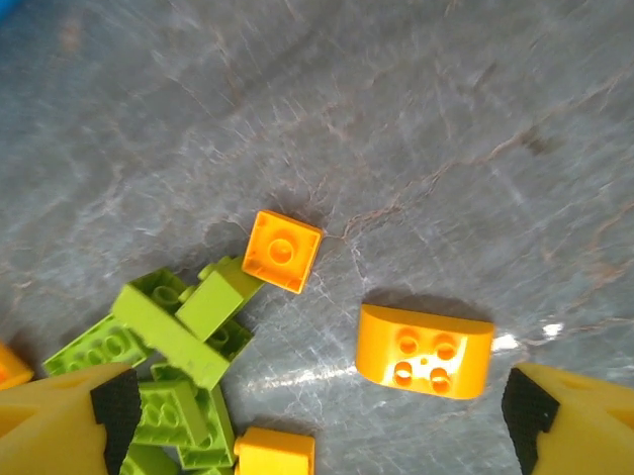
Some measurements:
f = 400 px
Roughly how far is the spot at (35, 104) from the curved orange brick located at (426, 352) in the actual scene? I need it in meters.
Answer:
0.244 m
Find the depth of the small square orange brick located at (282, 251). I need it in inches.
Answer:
7.5 in
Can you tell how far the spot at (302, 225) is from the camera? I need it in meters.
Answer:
0.186 m
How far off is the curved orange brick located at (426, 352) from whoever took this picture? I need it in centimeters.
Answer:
17.5 cm
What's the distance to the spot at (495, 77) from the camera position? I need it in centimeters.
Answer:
16.7 cm
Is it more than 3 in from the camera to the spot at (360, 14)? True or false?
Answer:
True
